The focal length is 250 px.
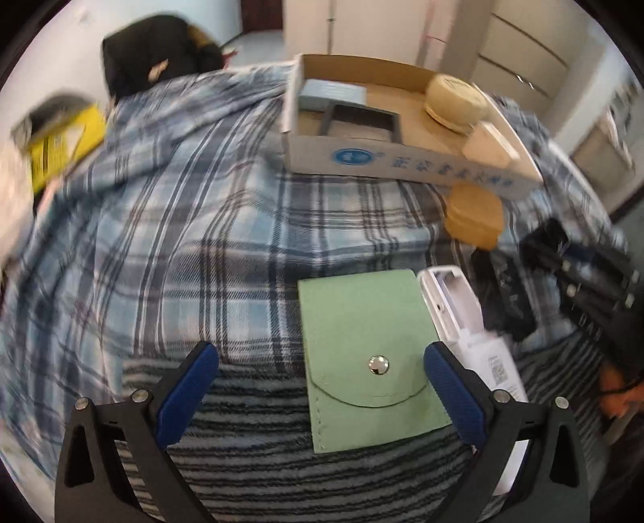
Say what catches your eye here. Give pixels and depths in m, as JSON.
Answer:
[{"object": "green snap pouch", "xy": [370, 361], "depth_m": 0.114}, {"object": "white box", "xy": [455, 306], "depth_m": 0.130}]

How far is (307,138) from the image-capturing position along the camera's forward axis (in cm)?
14.6

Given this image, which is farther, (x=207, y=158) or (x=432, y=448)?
(x=207, y=158)

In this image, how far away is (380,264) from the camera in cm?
15.3

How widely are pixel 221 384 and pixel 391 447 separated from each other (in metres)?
0.089

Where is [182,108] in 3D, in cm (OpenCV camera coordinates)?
(-16.3, -19.1, 20.8)

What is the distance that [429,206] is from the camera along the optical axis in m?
0.176

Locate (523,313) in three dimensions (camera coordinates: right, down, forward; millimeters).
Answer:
(120, 25, 110)

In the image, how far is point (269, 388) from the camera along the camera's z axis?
0.367 feet

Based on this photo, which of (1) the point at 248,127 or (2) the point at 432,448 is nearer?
(2) the point at 432,448

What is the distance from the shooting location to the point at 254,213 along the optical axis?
0.147m

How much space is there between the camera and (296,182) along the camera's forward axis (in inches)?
7.11

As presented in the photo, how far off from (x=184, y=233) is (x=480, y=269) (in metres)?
0.210

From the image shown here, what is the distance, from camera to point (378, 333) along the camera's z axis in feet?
0.400

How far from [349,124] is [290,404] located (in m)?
0.236

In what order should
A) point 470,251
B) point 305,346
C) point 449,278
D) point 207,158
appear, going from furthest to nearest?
point 207,158 → point 470,251 → point 449,278 → point 305,346

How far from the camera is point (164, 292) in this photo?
5.14 inches
